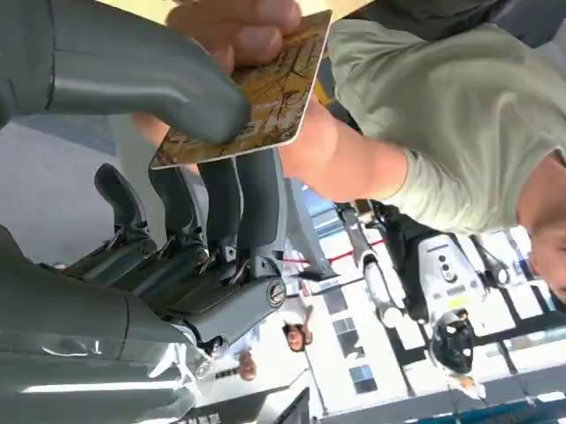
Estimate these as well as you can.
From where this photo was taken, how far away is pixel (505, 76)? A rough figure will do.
approx. 576 millimeters
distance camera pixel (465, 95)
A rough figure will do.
approx. 586 millimeters
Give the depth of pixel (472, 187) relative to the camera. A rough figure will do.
approx. 574 millimeters
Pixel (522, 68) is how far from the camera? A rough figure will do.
approx. 573 millimeters
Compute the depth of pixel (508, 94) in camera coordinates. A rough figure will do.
approx. 572 millimeters
